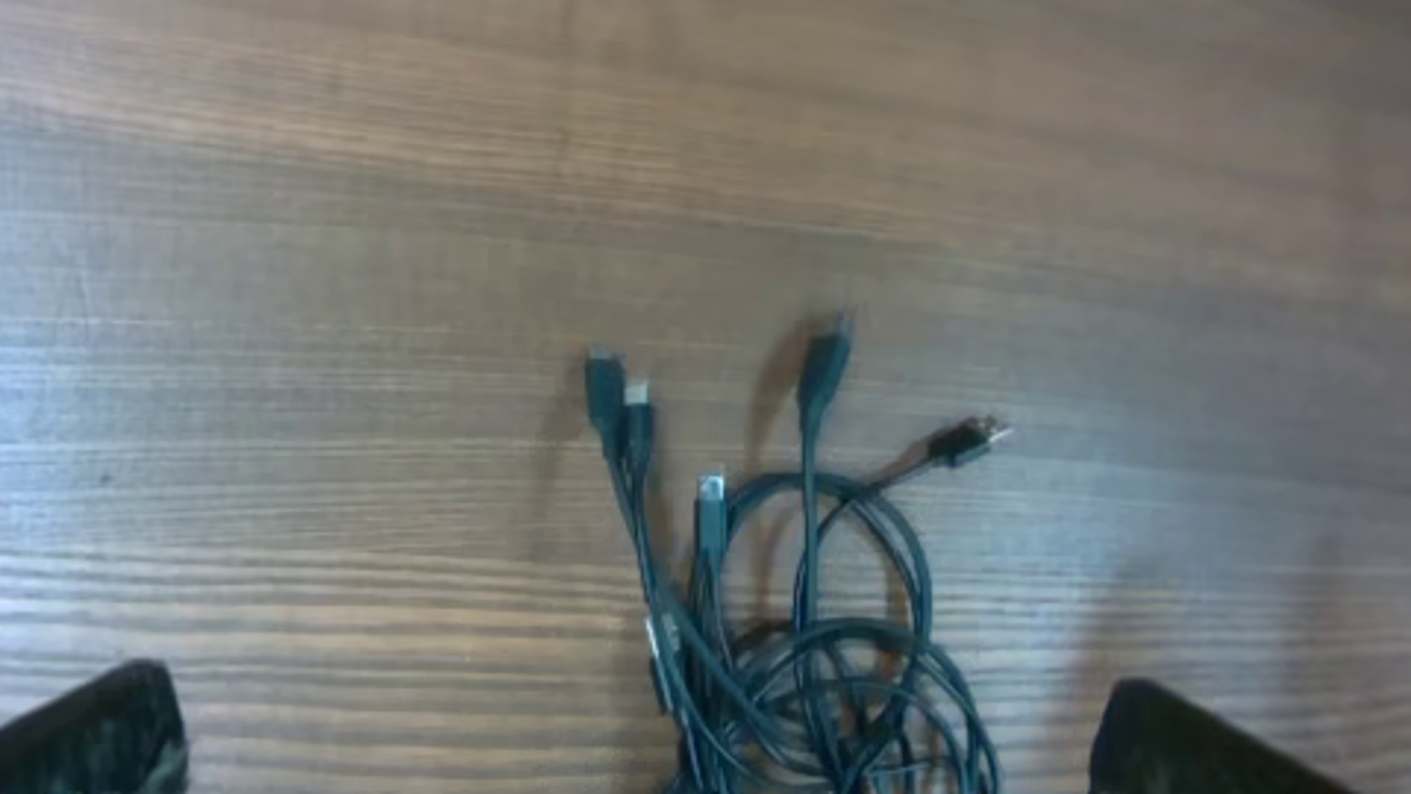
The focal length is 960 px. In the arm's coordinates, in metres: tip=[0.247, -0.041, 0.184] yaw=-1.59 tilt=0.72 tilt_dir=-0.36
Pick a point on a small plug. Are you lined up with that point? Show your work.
Small plug: pixel (959, 442)
Where the gripper would land if lowered vertically: (455, 633)
Error right in the image ≈ 0.178 m
Error up in the image ≈ 0.067 m
Image right, in the arm's axes = (cos(yaw), sin(yaw)) = (cos(-1.59), sin(-1.59)) = (-0.019, -1.000)
Image up, in the arm's axes = (-sin(yaw), cos(yaw)) = (1.000, -0.019)
Move = error right · image right + error up · image up = 0.178 · (-0.019, -1.000) + 0.067 · (1.000, -0.019) = (0.064, -0.179) m
New position = tip + move = (0.247, -0.041) + (0.064, -0.179) = (0.311, -0.220) m
Length of the move = √(0.064² + (-0.179)²) = 0.190 m
Lined up (within 0.02 m)? 0.190 ≥ 0.02, so no
